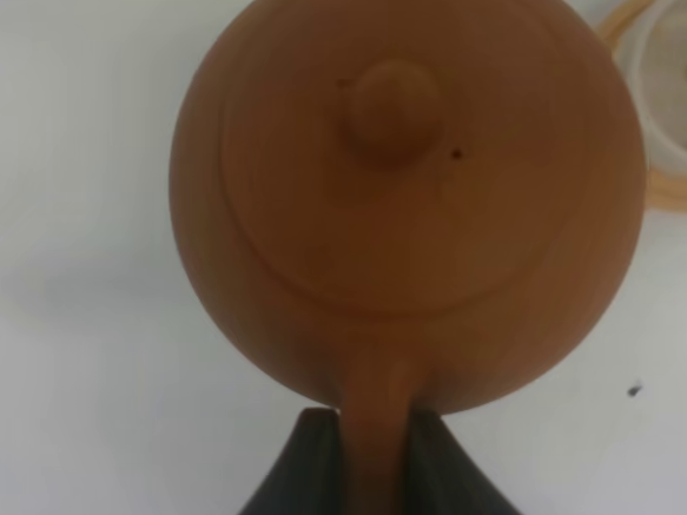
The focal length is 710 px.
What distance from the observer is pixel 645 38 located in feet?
0.66

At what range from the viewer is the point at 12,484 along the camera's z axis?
0.27 meters

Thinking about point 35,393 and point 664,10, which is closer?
point 664,10

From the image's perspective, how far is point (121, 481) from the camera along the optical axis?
262mm

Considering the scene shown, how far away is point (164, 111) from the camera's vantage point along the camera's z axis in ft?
0.77

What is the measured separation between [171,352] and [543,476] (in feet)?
0.43

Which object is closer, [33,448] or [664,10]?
[664,10]

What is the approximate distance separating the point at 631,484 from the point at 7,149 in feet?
0.76

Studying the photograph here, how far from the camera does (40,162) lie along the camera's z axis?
24.5 centimetres

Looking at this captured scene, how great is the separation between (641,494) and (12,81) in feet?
0.80

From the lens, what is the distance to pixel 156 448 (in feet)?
0.84

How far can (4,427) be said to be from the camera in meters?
0.26

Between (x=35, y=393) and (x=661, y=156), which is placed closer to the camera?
(x=661, y=156)

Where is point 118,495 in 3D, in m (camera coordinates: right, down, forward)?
(-0.081, 0.086, 0.263)

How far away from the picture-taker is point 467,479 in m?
0.08

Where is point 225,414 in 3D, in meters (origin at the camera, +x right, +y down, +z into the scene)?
(-0.041, 0.054, 0.250)

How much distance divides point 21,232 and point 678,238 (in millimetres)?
212
